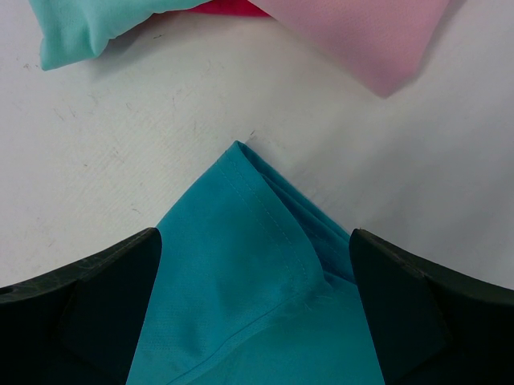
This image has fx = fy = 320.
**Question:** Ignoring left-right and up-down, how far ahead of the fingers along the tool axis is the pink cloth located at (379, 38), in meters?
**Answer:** 0.077 meters from the fingertips.

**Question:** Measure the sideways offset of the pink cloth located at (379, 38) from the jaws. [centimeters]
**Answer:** Best guess: 6.5 centimeters to the right.

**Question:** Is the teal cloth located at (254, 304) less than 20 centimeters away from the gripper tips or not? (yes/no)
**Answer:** Yes.

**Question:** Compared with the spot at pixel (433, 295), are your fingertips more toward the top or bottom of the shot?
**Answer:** The fingertips are closer to the top edge than the spot at pixel (433, 295).

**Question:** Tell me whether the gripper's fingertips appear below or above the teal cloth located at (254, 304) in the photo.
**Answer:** The gripper's fingertips appear above the teal cloth located at (254, 304) in the photo.

